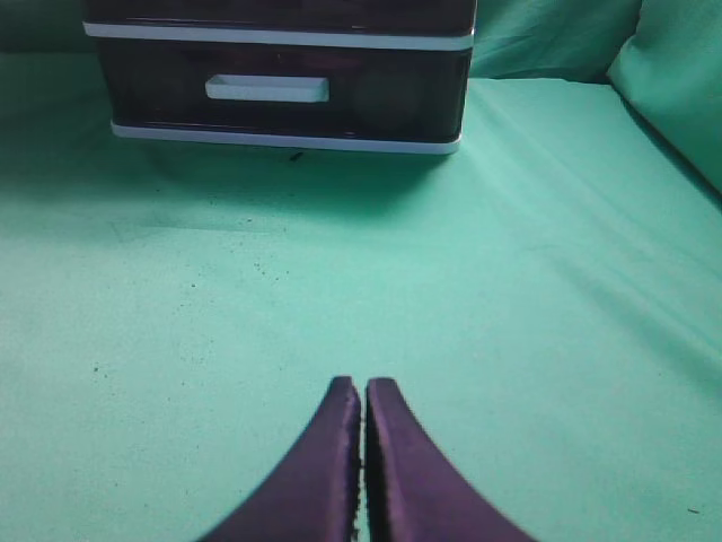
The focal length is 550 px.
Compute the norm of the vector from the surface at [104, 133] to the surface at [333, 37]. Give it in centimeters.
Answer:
Estimated: 24.8 cm.
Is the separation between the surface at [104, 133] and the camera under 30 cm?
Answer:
No.
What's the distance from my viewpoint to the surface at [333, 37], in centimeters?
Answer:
It's about 44.8 cm away.
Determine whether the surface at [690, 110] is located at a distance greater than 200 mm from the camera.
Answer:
Yes.
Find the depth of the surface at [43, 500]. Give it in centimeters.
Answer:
Estimated at 24.4 cm.
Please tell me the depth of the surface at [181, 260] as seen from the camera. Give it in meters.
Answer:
Somewhere near 0.378 m.
